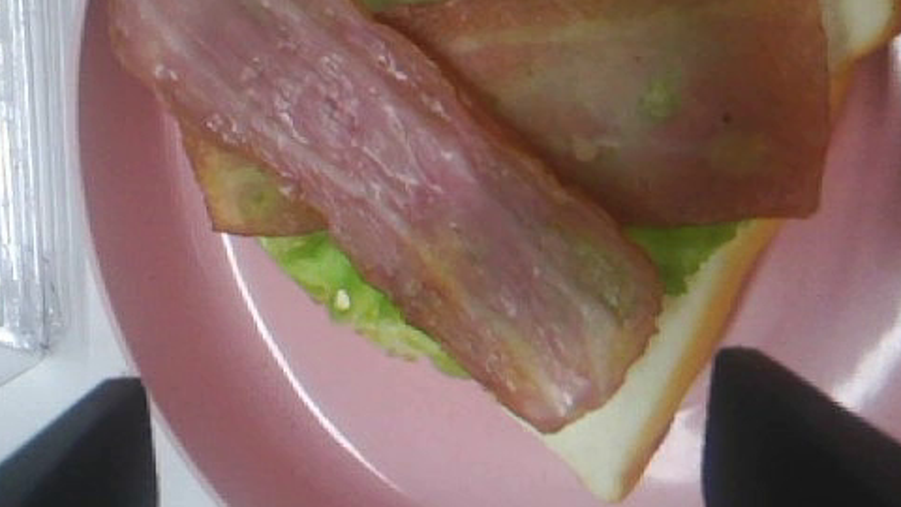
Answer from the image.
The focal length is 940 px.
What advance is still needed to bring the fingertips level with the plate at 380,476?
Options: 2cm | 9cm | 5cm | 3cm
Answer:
9cm
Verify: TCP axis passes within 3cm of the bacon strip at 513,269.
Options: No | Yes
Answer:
Yes
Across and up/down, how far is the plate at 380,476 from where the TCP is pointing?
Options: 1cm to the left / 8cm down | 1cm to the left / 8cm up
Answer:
1cm to the left / 8cm down
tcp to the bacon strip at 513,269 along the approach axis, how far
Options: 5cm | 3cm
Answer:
5cm
